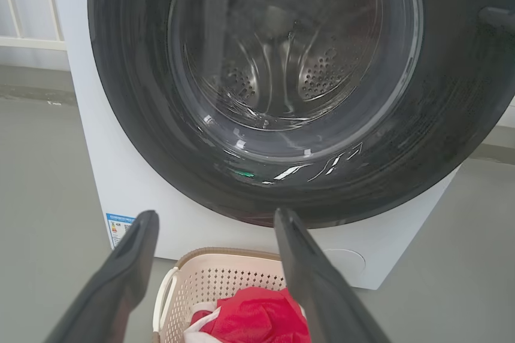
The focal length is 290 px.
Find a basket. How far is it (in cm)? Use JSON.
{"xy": [217, 270], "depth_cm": 55.6}
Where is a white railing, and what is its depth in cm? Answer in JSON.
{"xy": [55, 43], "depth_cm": 121.4}
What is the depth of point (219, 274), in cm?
55.8
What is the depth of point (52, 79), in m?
1.34
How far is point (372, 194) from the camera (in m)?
0.42
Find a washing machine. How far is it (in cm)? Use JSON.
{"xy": [297, 85], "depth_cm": 42.8}
